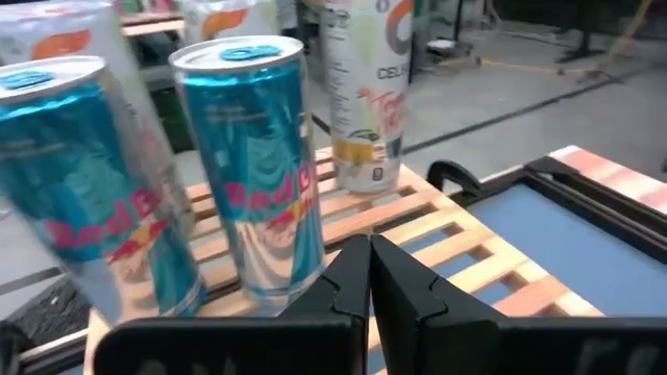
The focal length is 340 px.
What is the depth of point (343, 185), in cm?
27.3
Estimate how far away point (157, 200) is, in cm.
14.7
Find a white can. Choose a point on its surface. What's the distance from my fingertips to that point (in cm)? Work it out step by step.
Where the fingertips would meet: pixel (368, 249), depth: about 11.0 cm
White can: pixel (367, 26), depth: about 21.1 cm
Ahead = object depth - fingertip depth = 21.1 - 11.0 = 10.1 cm
Right of the fingertips: about 0.9 cm
Down from the fingertips: about -12.2 cm
Distance = sqrt(ahead^2 + right^2 + down^2) = sqrt(10.1^2 + 0.9^2 + (-12.2)^2) = 15.9 cm
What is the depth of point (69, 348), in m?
0.338
